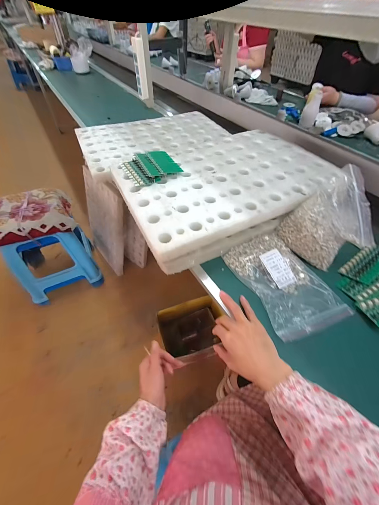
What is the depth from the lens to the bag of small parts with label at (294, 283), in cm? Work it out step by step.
Opposite edges: (253, 238), (320, 330)
Real size across the view ≈ 24.2 cm
Size in pixels = √((320 − 253)² + (330 − 238)²) = 114 px
Focal length ≈ 220 px
Depth = focal length × real size ÷ size in pixels = 220 × 24.2 ÷ 114 = 46.7 cm
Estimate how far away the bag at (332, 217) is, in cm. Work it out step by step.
Opposite edges: (281, 239), (361, 171)
Real size across the view ≈ 22.4 cm
Size in pixels = √((361 − 281)² + (239 − 171)²) = 105 px
Depth = focal length × real size ÷ size in pixels = 220 × 22.4 ÷ 105 = 46.9 cm
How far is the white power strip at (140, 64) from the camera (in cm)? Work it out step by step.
Opposite edges: (136, 34), (144, 101)
Real size across the view ≈ 33.0 cm
Size in pixels = √((144 − 136)² + (101 − 34)²) = 67 px
Depth = focal length × real size ÷ size in pixels = 220 × 33.0 ÷ 67 = 108.4 cm
